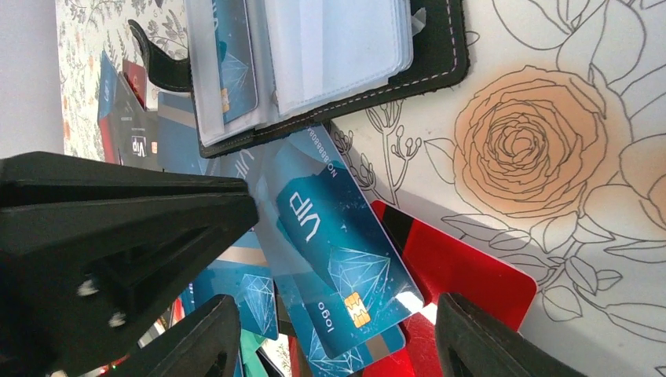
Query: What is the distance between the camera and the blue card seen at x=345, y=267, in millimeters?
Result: 123 mm
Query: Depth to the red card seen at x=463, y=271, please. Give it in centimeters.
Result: 9.4 cm
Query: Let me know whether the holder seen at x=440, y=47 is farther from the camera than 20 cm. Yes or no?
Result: no
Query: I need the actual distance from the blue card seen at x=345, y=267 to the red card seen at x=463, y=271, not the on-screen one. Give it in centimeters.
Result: 4.3 cm
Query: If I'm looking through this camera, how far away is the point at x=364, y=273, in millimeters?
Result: 116 mm
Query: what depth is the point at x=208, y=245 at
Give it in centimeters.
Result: 13.6 cm
